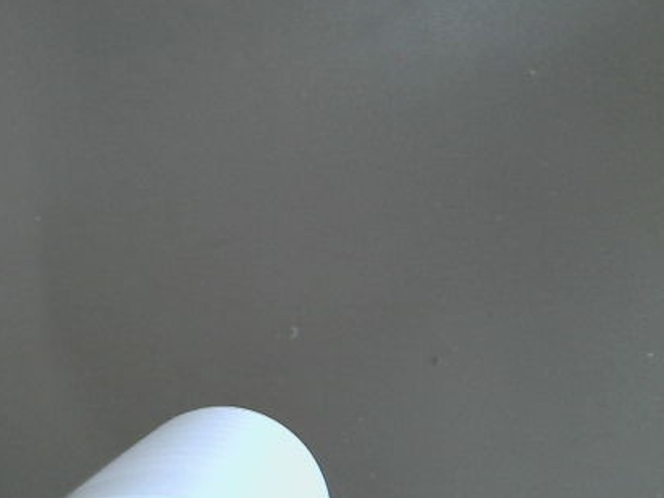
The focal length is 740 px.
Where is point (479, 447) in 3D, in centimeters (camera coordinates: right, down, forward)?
(4.8, 6.5, 24.9)

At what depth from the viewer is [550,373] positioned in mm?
250

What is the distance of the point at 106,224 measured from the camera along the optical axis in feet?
0.839

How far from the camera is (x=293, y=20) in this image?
0.846ft

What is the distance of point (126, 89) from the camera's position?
0.847 feet

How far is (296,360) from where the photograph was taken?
0.252 m

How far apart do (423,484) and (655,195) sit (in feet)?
0.399

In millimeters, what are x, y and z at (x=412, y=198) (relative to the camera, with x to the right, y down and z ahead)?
(27, -17, 254)

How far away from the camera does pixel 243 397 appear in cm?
25.2

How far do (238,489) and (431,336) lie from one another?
0.327ft

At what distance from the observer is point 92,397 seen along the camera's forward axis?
25.3 centimetres

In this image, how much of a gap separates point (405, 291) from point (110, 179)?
0.360ft

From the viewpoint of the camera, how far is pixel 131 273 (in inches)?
10.03

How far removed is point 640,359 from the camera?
24.9cm

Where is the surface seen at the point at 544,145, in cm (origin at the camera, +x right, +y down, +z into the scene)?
(7.1, -3.5, 25.3)

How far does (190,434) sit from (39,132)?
0.125 meters

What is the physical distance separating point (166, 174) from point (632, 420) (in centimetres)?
17.4

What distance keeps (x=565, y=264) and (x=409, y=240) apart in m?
0.051
